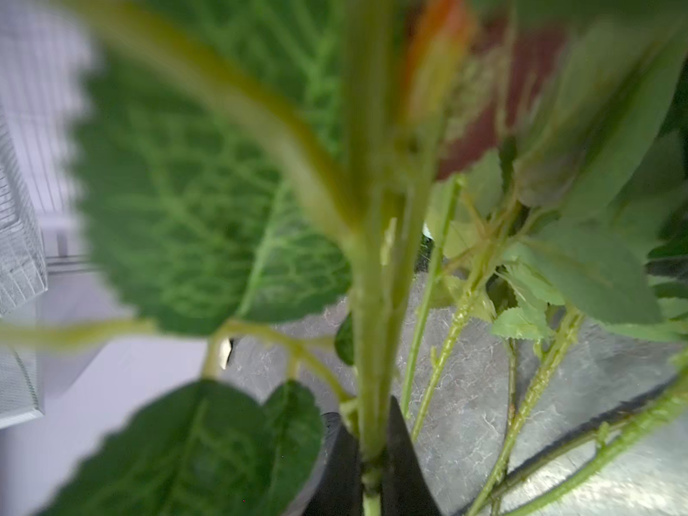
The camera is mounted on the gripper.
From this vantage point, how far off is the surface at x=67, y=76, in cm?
38.5 cm

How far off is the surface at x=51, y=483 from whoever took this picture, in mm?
587 mm

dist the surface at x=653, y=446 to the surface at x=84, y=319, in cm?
92.9 cm

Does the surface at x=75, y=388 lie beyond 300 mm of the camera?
Yes

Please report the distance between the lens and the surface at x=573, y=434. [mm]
158 mm

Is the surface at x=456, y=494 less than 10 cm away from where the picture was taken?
No

